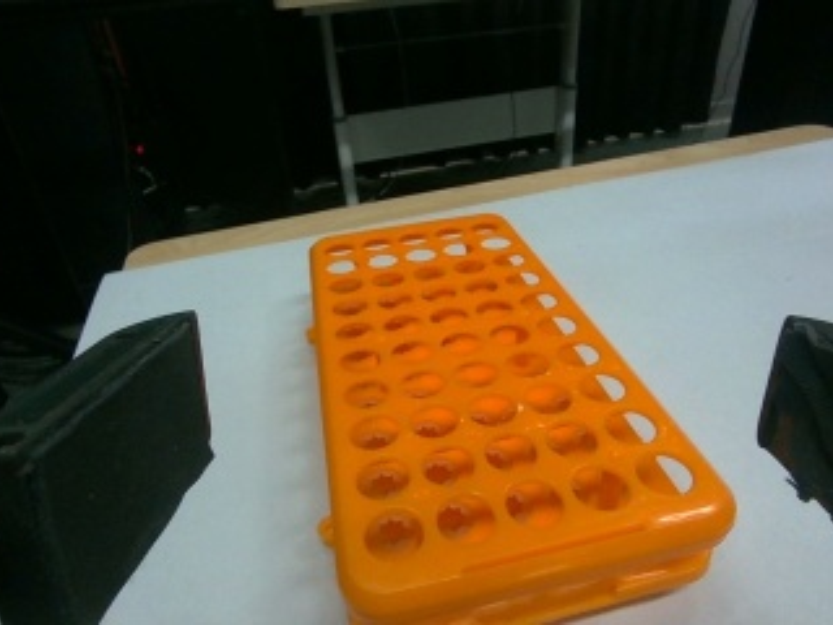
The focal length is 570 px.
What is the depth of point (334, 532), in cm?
17.9
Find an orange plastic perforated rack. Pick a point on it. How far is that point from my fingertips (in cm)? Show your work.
Where the fingertips would meet: at (478, 351), depth ≈ 11.4 cm
Orange plastic perforated rack: at (532, 501), depth ≈ 18.5 cm
Ahead = object depth - fingertip depth = 18.5 - 11.4 = 7.1 cm
Right of the fingertips ≈ 2.4 cm
Down from the fingertips ≈ 5.4 cm
Distance = √(ahead² + right² + down²) = √(7.1² + 2.4² + 5.4²) = 9.2 cm
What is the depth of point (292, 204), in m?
1.78
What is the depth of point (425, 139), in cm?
185.5
